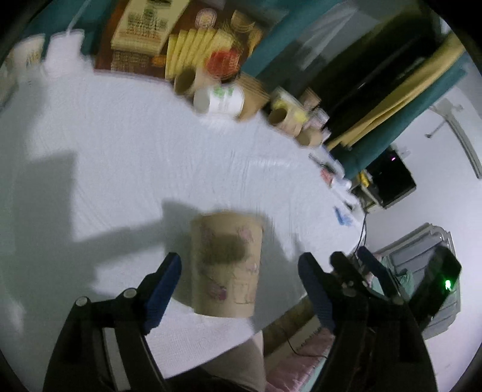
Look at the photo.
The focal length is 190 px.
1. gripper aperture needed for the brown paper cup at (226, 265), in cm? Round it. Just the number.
6
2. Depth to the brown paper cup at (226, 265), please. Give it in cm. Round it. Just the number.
14
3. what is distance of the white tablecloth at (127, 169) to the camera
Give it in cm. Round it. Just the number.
19
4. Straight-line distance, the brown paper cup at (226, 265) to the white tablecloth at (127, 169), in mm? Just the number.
159
